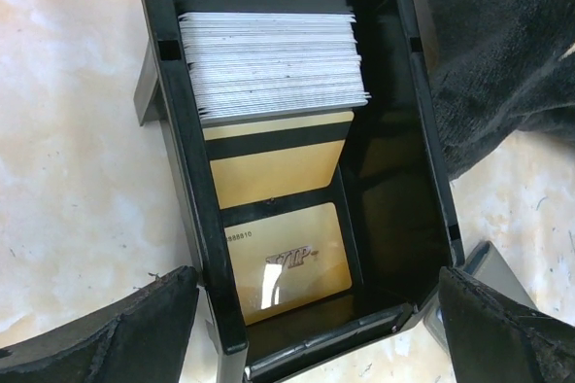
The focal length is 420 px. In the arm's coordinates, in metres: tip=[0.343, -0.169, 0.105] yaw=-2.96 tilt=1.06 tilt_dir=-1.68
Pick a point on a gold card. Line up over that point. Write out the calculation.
Gold card: at (287, 256)
Going straight down, the gripper lands at: (243, 277)
Error right in the image ≈ 0.026 m
Error up in the image ≈ 0.011 m
Image right, in the arm's axes = (cos(yaw), sin(yaw)) = (cos(-2.96), sin(-2.96)) = (-0.984, -0.181)
Image up, in the arm's axes = (-sin(yaw), cos(yaw)) = (0.181, -0.984)
Move = error right × image right + error up × image up = 0.026 × (-0.984, -0.181) + 0.011 × (0.181, -0.984) = (-0.024, -0.016) m
New position = tip + move = (0.343, -0.169) + (-0.024, -0.016) = (0.319, -0.185) m
Distance to move = √((-0.024)² + (-0.016)²) = 0.029 m
Lined up before moving (within 0.02 m)? 0.029 ≥ 0.02, so no
